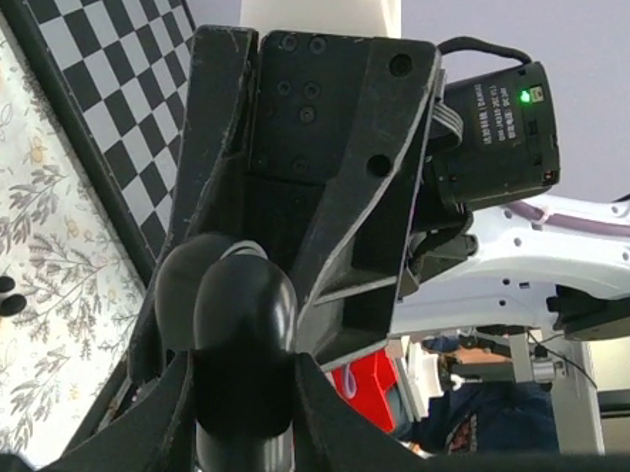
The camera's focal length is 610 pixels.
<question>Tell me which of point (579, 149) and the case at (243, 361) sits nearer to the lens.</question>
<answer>case at (243, 361)</answer>
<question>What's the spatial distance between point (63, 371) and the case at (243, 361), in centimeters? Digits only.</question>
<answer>35.3</answer>
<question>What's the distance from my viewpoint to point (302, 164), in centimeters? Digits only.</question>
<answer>21.9</answer>
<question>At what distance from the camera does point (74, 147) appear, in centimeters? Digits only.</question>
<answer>49.4</answer>
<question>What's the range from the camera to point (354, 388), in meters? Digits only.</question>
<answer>1.040</answer>
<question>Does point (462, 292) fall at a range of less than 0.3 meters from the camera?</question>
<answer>no</answer>
